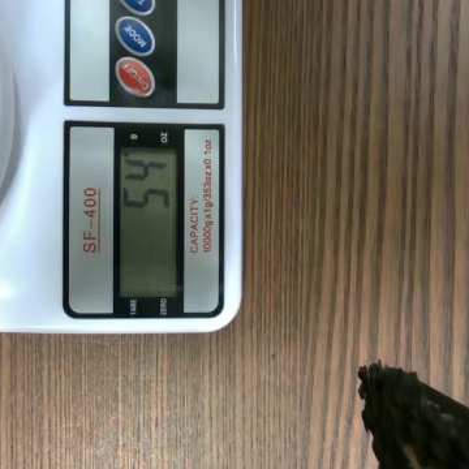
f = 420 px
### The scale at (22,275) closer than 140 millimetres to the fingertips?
Yes

